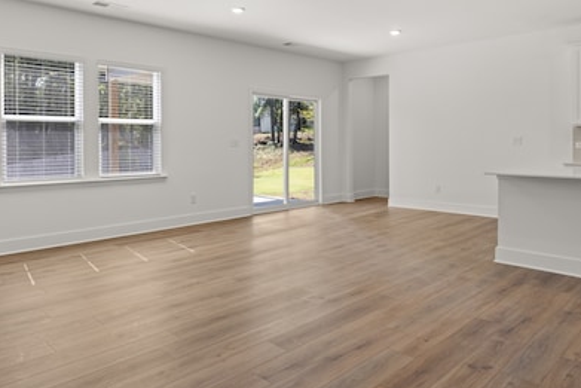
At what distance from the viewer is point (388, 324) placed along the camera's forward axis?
308 cm

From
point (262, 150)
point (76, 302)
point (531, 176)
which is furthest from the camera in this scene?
point (262, 150)

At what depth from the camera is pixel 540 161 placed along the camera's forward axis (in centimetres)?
681

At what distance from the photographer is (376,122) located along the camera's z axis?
32.8 feet

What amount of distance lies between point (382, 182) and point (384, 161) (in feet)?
1.52

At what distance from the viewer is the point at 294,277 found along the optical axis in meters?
4.09

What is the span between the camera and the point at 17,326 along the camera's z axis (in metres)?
2.93

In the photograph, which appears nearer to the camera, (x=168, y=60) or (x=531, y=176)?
(x=531, y=176)

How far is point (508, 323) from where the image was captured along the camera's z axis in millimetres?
3160

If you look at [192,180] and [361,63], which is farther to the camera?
[361,63]

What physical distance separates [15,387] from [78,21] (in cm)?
434

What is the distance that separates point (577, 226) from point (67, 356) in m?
4.20

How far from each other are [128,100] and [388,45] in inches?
171

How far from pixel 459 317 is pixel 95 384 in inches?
92.0

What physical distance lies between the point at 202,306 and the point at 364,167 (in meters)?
6.97

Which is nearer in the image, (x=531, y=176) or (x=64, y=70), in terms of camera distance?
(x=531, y=176)

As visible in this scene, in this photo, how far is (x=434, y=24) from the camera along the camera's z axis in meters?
6.08

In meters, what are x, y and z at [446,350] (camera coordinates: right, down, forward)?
(0.89, 0.89, 2.75)

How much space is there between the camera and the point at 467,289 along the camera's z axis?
3.82 m

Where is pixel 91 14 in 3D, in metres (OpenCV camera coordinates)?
(-2.47, -2.22, 5.15)

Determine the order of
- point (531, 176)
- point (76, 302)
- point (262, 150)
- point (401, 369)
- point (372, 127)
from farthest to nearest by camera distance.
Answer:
point (372, 127) > point (262, 150) > point (531, 176) > point (76, 302) > point (401, 369)

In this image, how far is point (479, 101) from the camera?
734cm

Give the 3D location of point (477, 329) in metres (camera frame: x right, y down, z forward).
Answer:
(1.19, 0.85, 3.05)
